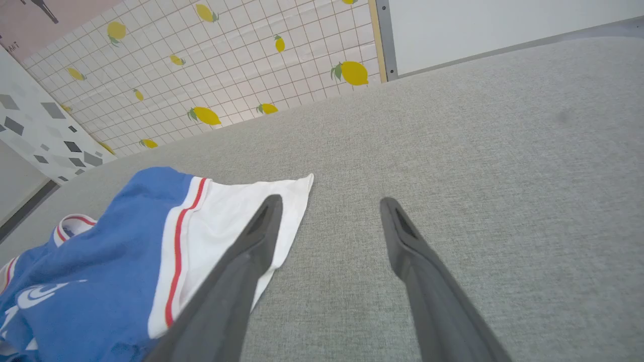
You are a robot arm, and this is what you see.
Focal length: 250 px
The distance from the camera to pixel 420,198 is 178 millimetres.
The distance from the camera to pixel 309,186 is 218 millimetres.
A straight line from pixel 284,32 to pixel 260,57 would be 113 millimetres long.
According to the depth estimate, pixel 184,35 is 762 millimetres from the camera.
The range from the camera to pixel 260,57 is 799 millimetres.
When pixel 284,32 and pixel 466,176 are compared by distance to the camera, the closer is pixel 466,176.
